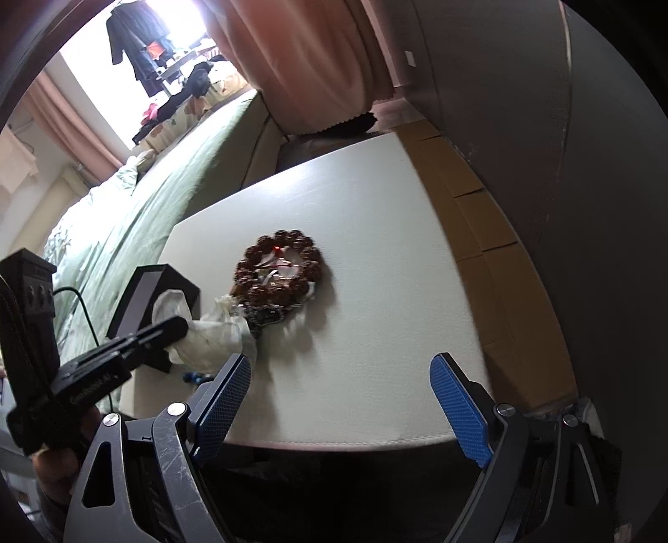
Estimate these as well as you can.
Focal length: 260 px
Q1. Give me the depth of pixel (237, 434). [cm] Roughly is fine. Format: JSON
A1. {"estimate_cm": 17}

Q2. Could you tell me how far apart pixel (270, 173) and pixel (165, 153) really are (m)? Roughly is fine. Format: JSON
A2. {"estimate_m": 0.88}

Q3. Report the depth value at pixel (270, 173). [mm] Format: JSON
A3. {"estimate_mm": 1050}

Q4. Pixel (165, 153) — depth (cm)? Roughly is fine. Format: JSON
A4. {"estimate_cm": 121}

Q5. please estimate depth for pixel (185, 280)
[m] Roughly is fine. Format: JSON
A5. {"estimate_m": 0.27}

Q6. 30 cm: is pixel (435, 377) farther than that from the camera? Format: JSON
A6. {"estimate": false}

